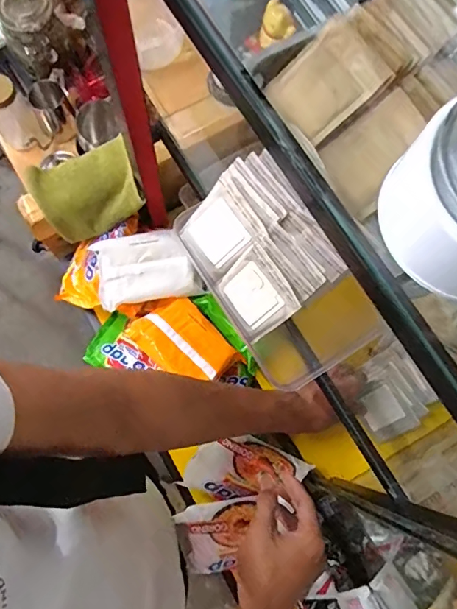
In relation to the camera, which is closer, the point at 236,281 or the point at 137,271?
the point at 236,281

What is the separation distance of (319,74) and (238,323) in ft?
0.904

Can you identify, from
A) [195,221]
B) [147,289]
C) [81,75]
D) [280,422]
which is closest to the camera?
[195,221]

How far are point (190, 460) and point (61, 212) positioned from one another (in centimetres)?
38.5

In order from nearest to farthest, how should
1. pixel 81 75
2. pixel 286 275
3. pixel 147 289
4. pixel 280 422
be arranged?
pixel 286 275
pixel 280 422
pixel 147 289
pixel 81 75

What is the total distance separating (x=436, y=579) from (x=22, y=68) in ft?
3.631

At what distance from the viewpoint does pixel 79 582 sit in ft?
1.024

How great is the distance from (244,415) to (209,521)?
0.164m

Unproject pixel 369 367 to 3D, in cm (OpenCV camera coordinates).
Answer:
(20.6, 9.2, 68.3)

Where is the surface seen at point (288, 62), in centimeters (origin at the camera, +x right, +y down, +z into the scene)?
(6.4, -26.0, 50.9)

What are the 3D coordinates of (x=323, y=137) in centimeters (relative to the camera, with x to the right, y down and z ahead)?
(10.1, -17.8, 50.4)

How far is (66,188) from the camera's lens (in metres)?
0.639

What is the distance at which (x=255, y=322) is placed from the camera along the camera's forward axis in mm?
449

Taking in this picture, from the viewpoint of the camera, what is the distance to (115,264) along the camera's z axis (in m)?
0.630

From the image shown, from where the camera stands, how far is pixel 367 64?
0.485m

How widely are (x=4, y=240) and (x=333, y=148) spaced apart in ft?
5.081

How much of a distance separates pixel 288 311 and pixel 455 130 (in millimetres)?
224

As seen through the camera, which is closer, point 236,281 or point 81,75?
point 236,281

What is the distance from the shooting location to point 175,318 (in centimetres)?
63.2

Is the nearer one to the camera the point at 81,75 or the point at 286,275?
the point at 286,275

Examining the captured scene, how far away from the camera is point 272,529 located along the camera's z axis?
0.461 metres

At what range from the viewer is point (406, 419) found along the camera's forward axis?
658mm

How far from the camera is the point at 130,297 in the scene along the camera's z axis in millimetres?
629
